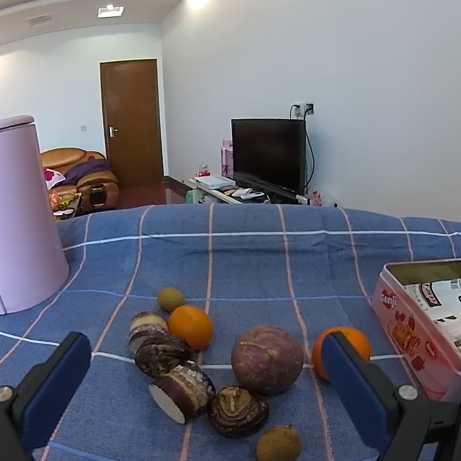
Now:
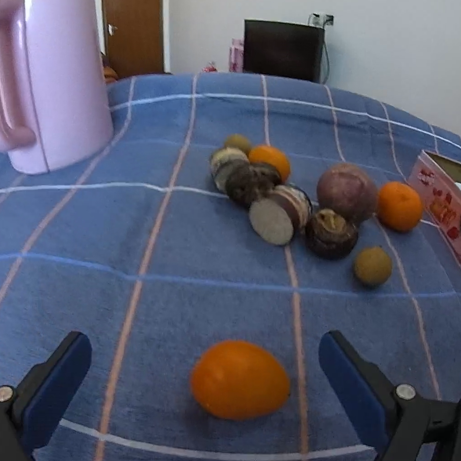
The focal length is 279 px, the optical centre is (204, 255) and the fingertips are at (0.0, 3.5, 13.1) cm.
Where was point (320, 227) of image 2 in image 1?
[219, 409]
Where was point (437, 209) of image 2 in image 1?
[400, 335]
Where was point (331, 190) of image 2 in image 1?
[239, 364]
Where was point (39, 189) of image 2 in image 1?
out of view
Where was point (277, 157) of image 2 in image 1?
[197, 319]
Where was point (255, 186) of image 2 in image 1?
[158, 364]
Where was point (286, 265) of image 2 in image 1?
[181, 446]
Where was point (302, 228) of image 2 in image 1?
[198, 410]
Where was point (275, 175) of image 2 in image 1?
[179, 349]
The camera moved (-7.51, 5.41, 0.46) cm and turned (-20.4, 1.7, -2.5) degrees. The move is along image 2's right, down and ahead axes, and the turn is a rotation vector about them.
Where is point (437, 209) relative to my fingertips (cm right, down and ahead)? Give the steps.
In image 1: (400, 335)
Lens distortion: too large to triangulate
Estimated depth ≈ 21.1 cm
Right of the camera ≈ 24.2 cm
Down from the camera ≈ -4.7 cm
From the fingertips = (right, down, depth) − fingertips = (24.2, -4.7, 21.1) − (0.0, 3.5, 13.1) = (24.2, -8.2, 8.0) cm
Between the fingers? no
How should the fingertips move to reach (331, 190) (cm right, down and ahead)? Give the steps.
In image 1: (239, 364)
Lens distortion: too large to triangulate
Estimated depth ≈ 18.0 cm
Right of the camera ≈ 9.1 cm
Down from the camera ≈ -4.6 cm
From the fingertips = (right, down, depth) − fingertips = (9.1, -4.6, 18.0) − (0.0, 3.5, 13.1) = (9.1, -8.1, 4.9) cm
Between the fingers? no
